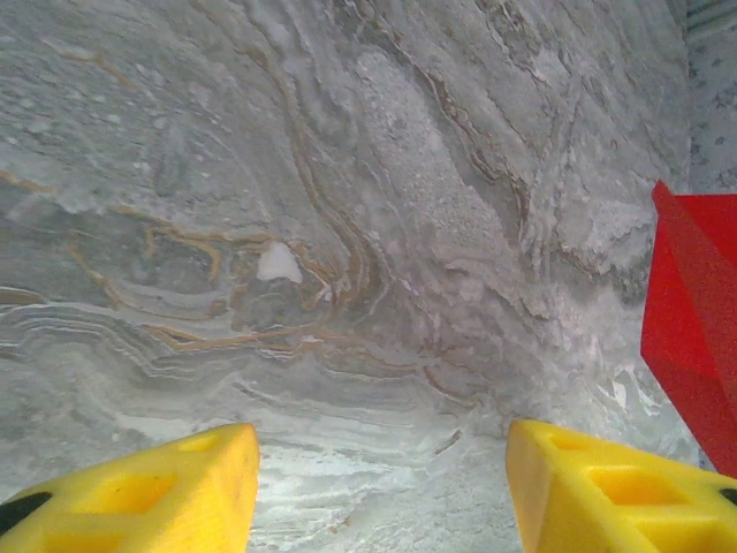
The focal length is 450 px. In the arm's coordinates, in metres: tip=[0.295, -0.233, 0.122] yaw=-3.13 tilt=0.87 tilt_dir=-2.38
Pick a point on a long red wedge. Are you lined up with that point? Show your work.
Long red wedge: pixel (689, 325)
Where the gripper would land if lowered straight down: (197, 388)
Gap right in the image ≈ 0.222 m
Gap up in the image ≈ 0.023 m
Image right, in the arm's axes = (cos(yaw), sin(yaw)) = (cos(-3.13), sin(-3.13)) = (-1.000, -0.012)
Image up, in the arm's axes = (-sin(yaw), cos(yaw)) = (0.012, -1.000)
Move = gap right × image right + gap up × image up = 0.222 × (-1.000, -0.012) + 0.023 × (0.012, -1.000) = (-0.222, -0.026) m
New position = tip + move = (0.295, -0.233) + (-0.222, -0.026) = (0.073, -0.259) m
Length of the move = √((-0.222)² + (-0.026)²) = 0.224 m
Lined up (within 0.02 m)? 0.224 ≥ 0.02, so no
